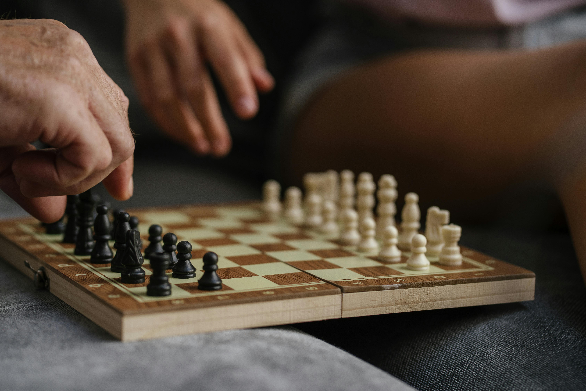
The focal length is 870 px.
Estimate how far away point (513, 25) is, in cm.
94.9
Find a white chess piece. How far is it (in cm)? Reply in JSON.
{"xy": [385, 204], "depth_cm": 77.1}
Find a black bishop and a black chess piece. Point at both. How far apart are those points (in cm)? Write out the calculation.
Black bishop: pixel (120, 241), depth ≈ 63.8 cm
Black chess piece: pixel (85, 224), depth ≈ 67.6 cm
Difference across the image ≈ 3.7 cm
Depth difference = 67.6 - 63.8 = 3.8 cm
Distance = sqrt(difference across the image^2 + depth difference^2) = sqrt(3.7^2 + 3.8^2) = 5.3 cm
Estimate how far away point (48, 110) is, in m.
0.537
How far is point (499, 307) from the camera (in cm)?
64.8
